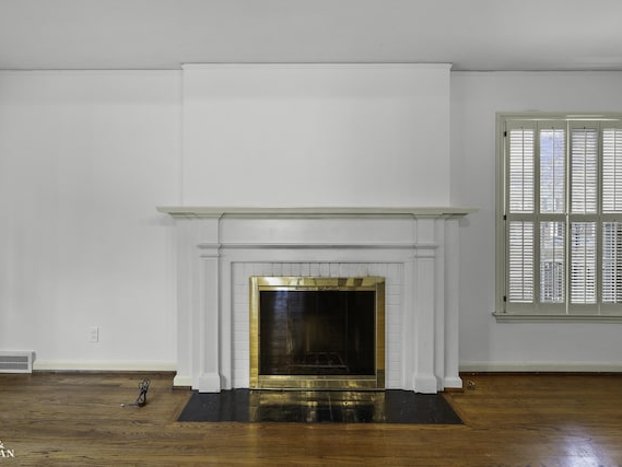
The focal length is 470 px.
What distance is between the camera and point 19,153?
3.73 meters

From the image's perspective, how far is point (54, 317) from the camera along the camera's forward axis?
377 centimetres

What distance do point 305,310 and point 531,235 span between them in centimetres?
196

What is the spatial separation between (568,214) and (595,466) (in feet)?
6.69

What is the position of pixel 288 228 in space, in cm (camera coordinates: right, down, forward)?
(-17, -4, 348)

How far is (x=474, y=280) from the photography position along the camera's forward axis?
153 inches

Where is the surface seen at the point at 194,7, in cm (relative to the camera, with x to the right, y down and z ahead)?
(-67, -130, 266)

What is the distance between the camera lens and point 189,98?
11.6ft

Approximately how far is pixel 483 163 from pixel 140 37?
278 cm

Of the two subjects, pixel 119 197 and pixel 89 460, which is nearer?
pixel 89 460

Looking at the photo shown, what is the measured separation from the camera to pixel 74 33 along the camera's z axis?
3.04 meters

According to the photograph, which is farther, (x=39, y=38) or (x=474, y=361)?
(x=474, y=361)

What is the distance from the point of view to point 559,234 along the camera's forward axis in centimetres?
388

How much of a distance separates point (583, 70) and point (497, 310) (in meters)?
2.06

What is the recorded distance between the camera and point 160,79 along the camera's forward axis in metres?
3.75

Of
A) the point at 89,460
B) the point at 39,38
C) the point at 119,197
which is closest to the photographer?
the point at 89,460

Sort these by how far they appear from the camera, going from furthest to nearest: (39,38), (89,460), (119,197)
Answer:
(119,197)
(39,38)
(89,460)

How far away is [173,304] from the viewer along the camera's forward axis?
379 cm

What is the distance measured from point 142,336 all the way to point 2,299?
119cm

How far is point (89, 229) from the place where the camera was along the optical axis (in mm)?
3756

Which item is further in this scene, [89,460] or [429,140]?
[429,140]

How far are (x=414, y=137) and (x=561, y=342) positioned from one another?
6.89ft

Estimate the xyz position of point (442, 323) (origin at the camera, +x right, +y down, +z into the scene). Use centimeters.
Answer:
(97, 67, 351)
